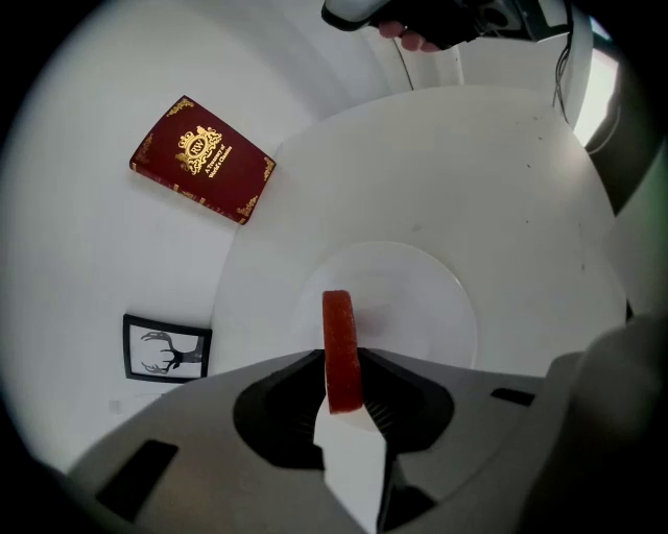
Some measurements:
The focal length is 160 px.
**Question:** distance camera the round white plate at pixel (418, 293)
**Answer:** approximately 4.5 inches

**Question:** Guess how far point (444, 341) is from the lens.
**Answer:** approximately 3.7 inches

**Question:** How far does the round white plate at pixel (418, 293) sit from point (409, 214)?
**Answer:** approximately 3.0 inches

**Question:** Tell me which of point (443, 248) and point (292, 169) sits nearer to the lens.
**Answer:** point (443, 248)

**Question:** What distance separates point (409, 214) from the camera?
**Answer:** approximately 5.4 inches

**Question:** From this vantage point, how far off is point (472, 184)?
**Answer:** approximately 4.4 inches

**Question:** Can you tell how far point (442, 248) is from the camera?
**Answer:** approximately 4.6 inches

